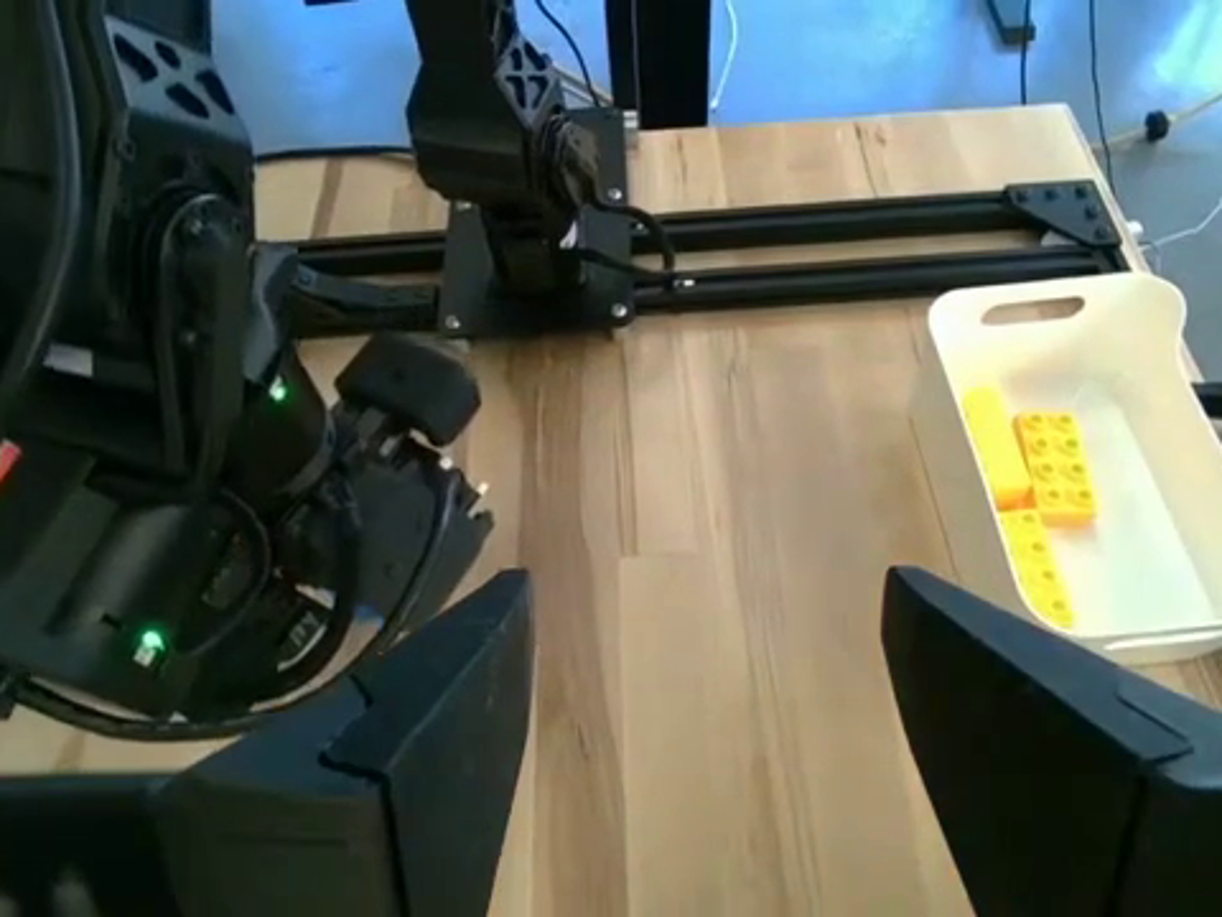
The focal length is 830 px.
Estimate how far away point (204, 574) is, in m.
0.22
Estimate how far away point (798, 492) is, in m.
0.48
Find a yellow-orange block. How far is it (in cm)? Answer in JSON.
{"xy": [1006, 454], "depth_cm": 44.6}
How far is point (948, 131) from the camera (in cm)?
62.5
